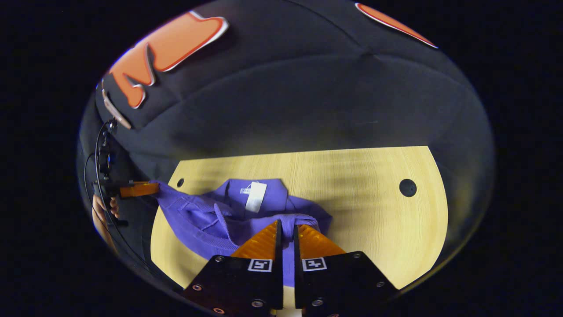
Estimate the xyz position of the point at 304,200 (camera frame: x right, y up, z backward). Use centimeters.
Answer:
(5.2, -10.4, -32.7)

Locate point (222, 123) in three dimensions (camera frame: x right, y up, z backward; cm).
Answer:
(-14.1, 10.2, -29.8)

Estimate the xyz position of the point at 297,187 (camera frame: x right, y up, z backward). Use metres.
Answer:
(0.037, -0.075, -0.366)

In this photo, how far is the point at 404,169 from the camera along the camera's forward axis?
286 mm

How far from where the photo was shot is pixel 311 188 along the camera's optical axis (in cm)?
35.1

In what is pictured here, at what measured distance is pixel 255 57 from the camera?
135 mm

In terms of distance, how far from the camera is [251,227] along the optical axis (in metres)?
0.18

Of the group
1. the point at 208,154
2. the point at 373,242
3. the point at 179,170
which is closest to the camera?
the point at 373,242

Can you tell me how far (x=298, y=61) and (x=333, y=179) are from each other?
0.31m

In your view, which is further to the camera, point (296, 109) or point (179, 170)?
point (179, 170)

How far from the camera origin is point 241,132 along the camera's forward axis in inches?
13.29

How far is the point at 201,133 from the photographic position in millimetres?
346

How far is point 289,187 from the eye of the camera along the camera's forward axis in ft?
1.23

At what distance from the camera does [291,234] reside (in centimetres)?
11.9

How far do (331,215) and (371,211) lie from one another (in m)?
0.09

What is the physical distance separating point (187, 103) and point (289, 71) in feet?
0.71

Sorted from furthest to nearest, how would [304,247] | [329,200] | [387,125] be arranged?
1. [329,200]
2. [387,125]
3. [304,247]

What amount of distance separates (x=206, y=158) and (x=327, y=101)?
55.0 centimetres

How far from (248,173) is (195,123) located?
0.24 metres

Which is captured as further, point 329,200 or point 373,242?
point 329,200

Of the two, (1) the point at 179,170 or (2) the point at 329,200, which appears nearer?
(2) the point at 329,200

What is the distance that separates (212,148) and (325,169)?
0.37 meters

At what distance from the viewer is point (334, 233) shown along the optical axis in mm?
257
